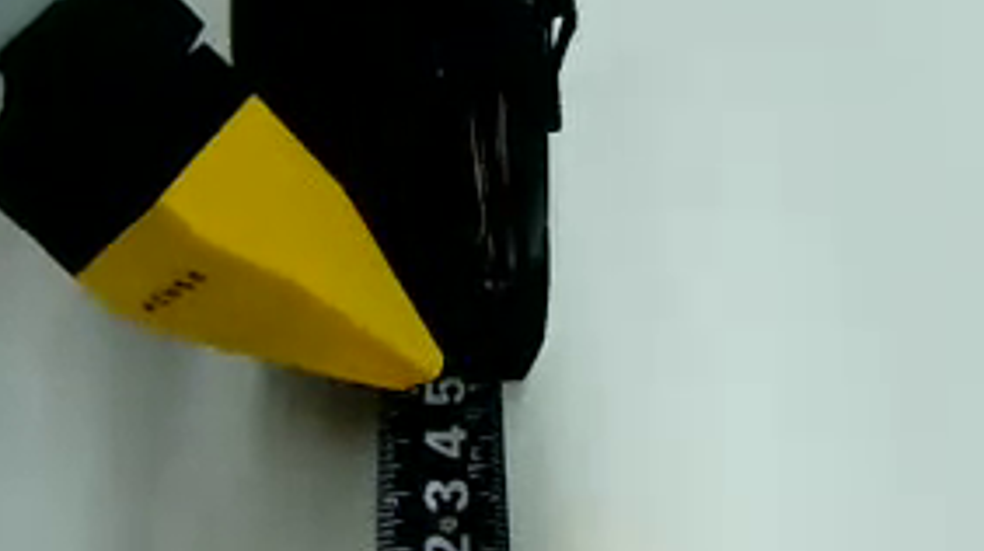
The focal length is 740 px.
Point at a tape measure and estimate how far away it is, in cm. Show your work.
Position in the image: (448, 531)
Edges: (378, 524), (507, 524)
Size in pixels = 507 − 378 = 129 px
Physical size ≈ 2.1 cm
Depth = focal length × physical size ÷ size in pixels = 740 × 2.1 ÷ 129 = 12.0 cm
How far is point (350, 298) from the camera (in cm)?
8.8
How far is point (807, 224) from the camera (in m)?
0.151
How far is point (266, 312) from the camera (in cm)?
8.4
